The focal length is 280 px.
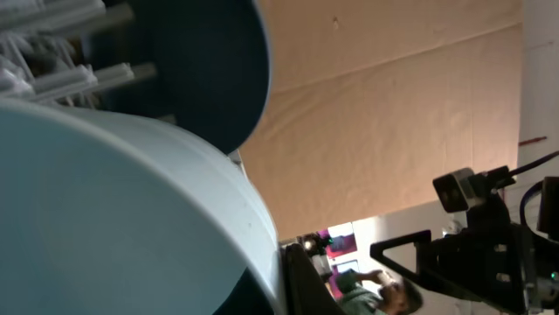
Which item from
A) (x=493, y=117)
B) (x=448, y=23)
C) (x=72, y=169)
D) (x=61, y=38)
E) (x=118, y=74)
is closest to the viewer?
(x=72, y=169)

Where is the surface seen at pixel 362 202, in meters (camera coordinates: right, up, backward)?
(0.225, -0.125, -0.791)

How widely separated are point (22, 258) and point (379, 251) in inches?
12.31

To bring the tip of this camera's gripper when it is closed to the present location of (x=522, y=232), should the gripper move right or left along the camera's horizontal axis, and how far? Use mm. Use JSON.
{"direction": "right", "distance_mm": 191}

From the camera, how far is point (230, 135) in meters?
0.273

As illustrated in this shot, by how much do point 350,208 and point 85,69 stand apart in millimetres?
723

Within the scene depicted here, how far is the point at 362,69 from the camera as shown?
0.653m

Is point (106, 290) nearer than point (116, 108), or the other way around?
point (106, 290)

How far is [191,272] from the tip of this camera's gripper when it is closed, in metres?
0.040

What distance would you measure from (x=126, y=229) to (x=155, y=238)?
11 mm

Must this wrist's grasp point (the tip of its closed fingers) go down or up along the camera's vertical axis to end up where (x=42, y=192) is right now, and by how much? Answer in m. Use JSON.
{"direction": "up", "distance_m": 0.022}

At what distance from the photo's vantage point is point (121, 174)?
0.096 m

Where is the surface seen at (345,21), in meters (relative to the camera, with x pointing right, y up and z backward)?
(0.139, 0.295, -0.612)

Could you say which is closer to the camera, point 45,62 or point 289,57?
point 45,62

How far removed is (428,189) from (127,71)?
2.539 feet

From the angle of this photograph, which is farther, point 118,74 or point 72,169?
point 118,74

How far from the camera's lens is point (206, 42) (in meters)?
0.259

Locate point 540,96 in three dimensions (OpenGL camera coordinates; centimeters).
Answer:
(216.7, 51.0, -235.1)

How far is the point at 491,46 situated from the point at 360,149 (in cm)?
36.8

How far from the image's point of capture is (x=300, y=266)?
0.246 feet

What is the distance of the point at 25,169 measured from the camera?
0.094 m

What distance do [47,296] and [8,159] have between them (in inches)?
2.27

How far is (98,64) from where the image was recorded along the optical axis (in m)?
0.285

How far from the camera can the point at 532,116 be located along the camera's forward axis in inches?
99.86

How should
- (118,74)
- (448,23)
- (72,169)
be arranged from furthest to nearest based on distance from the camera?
1. (448,23)
2. (118,74)
3. (72,169)

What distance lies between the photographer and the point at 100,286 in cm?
11.4

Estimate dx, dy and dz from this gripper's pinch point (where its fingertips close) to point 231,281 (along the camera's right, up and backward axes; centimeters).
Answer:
(-1.9, -1.5, -1.6)
